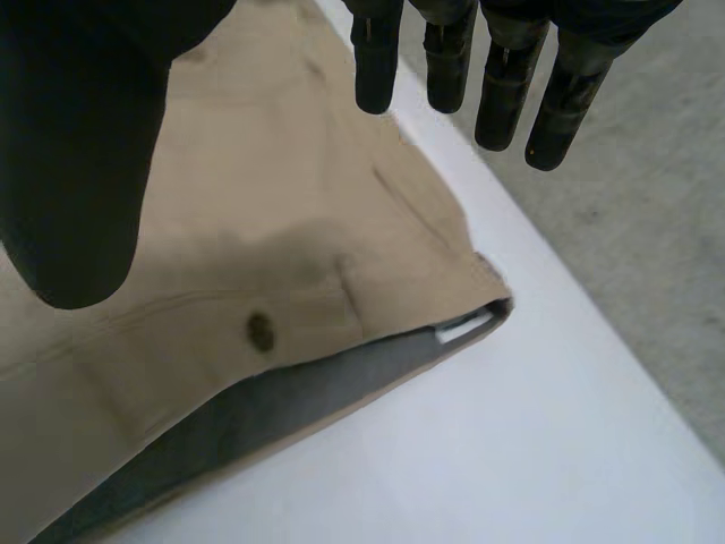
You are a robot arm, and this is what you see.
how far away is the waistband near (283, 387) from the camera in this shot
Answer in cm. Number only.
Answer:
22.7
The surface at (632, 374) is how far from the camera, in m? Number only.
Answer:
0.583
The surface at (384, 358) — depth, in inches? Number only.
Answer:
11.3
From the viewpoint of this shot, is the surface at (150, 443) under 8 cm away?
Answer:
No
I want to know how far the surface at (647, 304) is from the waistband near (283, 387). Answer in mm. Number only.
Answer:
591
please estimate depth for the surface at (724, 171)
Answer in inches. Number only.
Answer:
21.5
